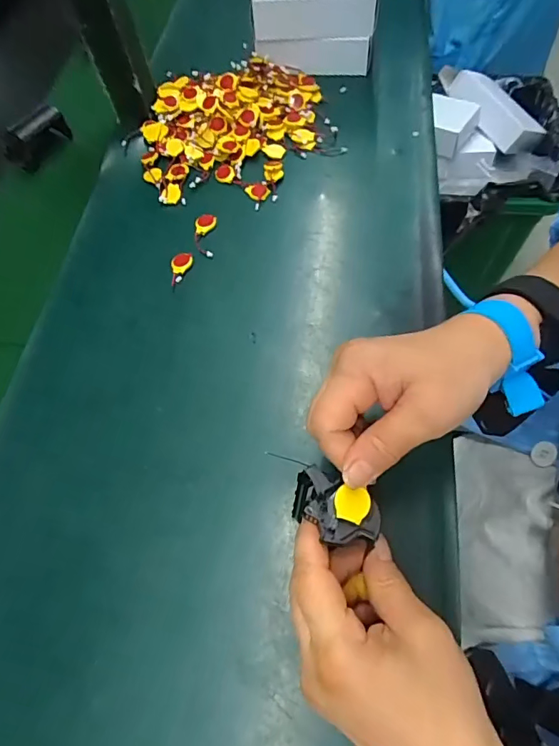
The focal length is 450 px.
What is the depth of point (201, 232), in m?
0.436
